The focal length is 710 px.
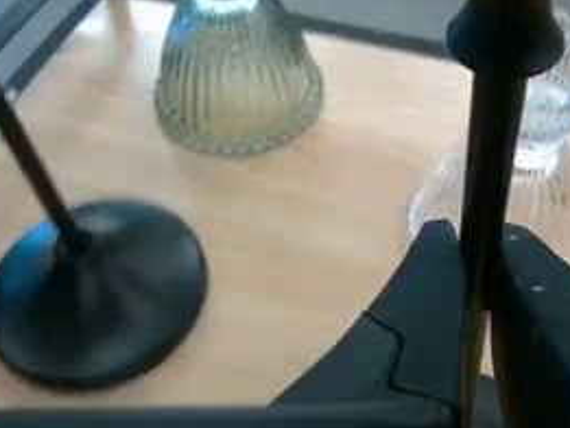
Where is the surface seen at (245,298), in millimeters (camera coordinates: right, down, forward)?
(-12, 27, 247)

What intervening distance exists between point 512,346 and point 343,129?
8.36 inches

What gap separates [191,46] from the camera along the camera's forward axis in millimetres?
267

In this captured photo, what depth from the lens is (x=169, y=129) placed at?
0.291m

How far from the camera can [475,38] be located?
7.9 centimetres

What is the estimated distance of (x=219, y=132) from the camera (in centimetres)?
28.3

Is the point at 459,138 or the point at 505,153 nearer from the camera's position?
the point at 505,153

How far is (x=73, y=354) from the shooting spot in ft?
0.758

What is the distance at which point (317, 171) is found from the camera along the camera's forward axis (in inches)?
10.88

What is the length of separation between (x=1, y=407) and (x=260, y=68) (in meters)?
0.138

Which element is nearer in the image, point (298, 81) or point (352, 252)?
point (352, 252)

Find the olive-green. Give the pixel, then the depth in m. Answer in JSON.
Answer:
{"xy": [232, 38], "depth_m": 0.264}

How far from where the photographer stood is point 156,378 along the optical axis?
23.3 centimetres

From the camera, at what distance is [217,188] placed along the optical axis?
27.5 cm

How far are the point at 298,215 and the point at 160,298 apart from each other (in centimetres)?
5.7

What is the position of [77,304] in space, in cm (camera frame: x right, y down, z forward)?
(-6.0, 2.6, 23.2)

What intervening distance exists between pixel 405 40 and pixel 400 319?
1802mm

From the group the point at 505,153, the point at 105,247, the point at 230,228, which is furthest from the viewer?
the point at 230,228
